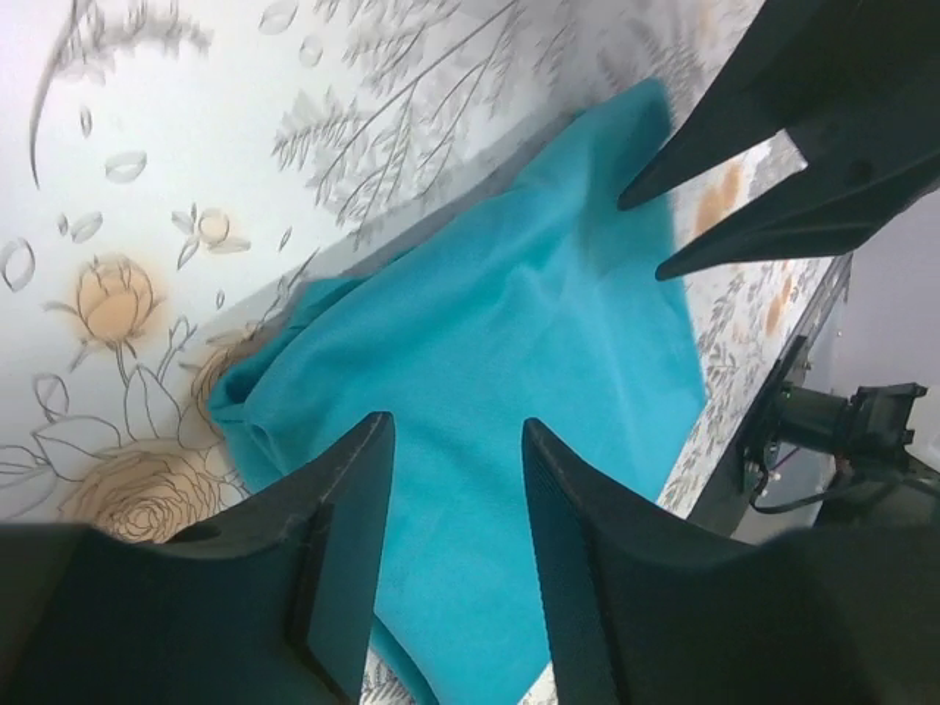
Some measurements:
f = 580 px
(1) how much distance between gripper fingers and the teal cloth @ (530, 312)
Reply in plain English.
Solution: The separation between the fingertips and the teal cloth @ (530, 312) measures 8 centimeters.
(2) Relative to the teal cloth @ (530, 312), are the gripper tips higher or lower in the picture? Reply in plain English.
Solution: The gripper tips are lower in the picture.
